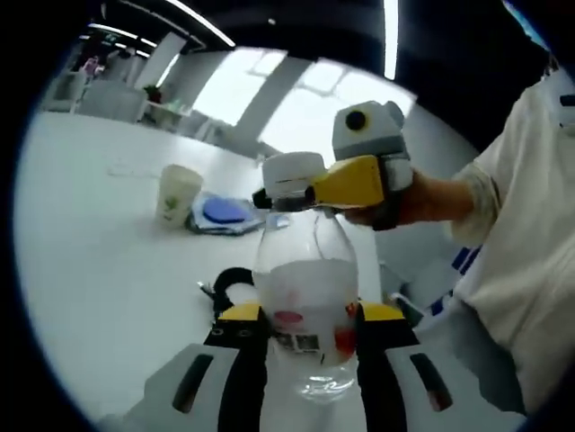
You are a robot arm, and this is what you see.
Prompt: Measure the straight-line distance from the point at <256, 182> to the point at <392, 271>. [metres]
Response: 1.256 metres.

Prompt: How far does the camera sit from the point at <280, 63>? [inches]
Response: 97.2 inches.

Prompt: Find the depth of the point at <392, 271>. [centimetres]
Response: 142.7 centimetres.

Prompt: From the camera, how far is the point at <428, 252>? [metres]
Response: 2.044 metres.

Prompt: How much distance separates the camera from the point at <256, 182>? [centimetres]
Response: 82.2 centimetres.

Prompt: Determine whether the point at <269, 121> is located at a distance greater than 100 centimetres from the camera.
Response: Yes.

